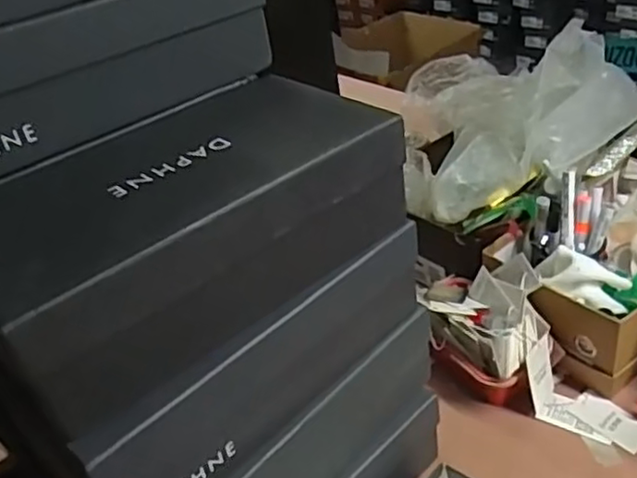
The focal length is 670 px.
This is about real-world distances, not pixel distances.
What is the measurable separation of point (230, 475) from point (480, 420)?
325mm

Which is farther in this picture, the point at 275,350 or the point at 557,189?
the point at 557,189

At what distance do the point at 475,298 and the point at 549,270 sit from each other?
89 mm

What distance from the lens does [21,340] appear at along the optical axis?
36.2 centimetres

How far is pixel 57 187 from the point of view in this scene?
0.447 meters

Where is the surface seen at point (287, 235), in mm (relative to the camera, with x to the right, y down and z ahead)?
(-21, -2, 459)

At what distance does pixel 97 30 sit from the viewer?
1.665 ft

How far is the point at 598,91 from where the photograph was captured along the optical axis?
2.703 feet

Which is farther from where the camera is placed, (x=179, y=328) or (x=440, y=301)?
(x=440, y=301)

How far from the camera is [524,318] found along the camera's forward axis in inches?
27.41

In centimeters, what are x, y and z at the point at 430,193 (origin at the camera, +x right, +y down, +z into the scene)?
(14.2, -5.7, 83.6)

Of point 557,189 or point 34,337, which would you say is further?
point 557,189

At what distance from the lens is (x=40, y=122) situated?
50.2 centimetres

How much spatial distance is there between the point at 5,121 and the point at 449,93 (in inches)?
27.03

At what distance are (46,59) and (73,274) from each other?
182 mm

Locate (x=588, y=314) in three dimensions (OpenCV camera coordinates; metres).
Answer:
(0.286, 0.080, 0.688)

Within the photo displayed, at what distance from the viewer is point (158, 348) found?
1.380 ft

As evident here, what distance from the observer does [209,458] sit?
46.3cm

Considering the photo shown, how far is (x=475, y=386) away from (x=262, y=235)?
1.264 feet

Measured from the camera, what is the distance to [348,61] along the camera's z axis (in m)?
2.078

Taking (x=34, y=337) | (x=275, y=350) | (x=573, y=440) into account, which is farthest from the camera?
(x=573, y=440)

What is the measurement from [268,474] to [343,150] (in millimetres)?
249

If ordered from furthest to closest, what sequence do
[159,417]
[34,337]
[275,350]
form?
[275,350], [159,417], [34,337]
